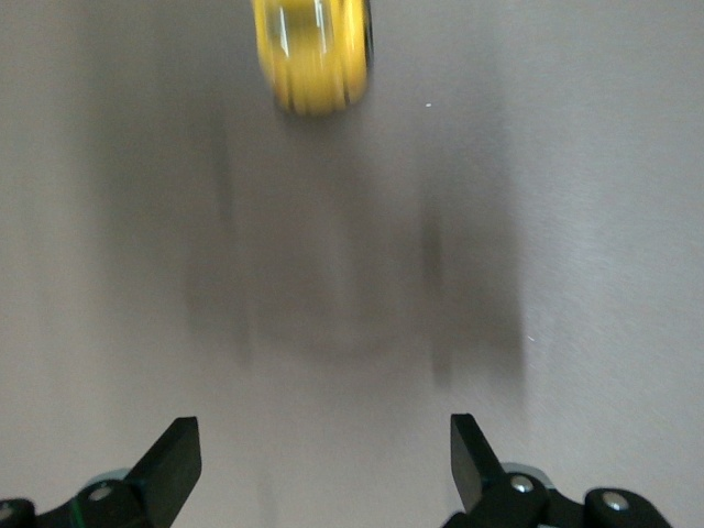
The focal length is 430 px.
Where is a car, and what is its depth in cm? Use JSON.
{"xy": [314, 43], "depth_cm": 16.3}
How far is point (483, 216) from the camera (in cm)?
16.9
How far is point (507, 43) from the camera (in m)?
0.161
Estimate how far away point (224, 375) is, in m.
0.201
